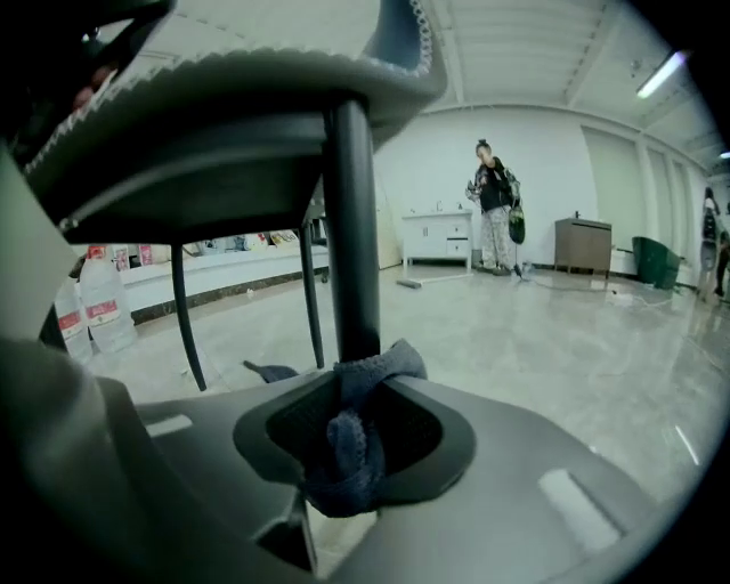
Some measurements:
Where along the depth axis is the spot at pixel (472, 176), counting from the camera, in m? 2.19 m
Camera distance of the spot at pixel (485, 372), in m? 0.37 m
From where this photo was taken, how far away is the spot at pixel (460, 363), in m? 0.43 m
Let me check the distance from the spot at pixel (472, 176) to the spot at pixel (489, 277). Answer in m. 1.85 m
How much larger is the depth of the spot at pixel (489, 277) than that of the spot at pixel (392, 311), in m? 0.69 m
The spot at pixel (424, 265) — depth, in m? 2.65 m
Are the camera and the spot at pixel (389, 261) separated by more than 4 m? no
